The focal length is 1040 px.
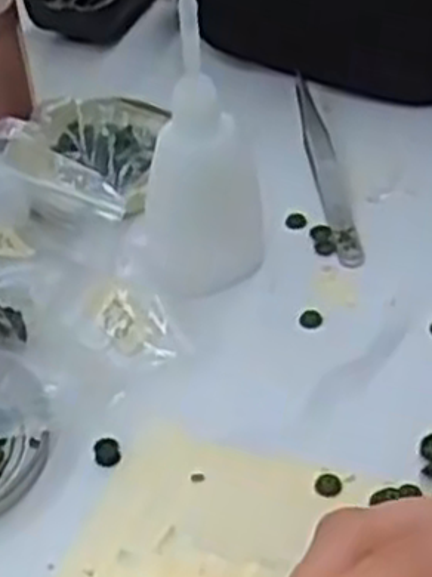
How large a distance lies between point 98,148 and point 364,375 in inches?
6.05

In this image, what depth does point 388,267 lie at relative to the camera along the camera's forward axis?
0.402 metres

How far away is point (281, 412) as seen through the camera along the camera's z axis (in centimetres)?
35.3

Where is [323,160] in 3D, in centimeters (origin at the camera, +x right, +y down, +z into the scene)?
(4.5, -5.3, 44.5)

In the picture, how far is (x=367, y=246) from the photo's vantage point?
41.5 cm

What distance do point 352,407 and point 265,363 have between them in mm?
36

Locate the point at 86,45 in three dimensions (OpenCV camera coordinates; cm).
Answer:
(-6.7, -12.5, 55.2)

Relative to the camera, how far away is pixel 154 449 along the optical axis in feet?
1.116

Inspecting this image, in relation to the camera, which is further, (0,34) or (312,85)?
(312,85)

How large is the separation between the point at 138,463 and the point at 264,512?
1.73 inches

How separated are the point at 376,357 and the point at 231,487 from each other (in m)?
0.077

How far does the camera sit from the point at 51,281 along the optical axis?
0.373m

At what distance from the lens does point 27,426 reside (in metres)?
0.346

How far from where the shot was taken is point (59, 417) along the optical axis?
13.69 inches

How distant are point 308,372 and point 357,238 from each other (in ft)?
0.231

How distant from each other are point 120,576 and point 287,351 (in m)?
0.130

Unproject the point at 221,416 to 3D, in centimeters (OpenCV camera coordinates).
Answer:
(0.2, 4.3, 34.8)

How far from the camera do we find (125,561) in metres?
0.273

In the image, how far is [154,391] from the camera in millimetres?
354
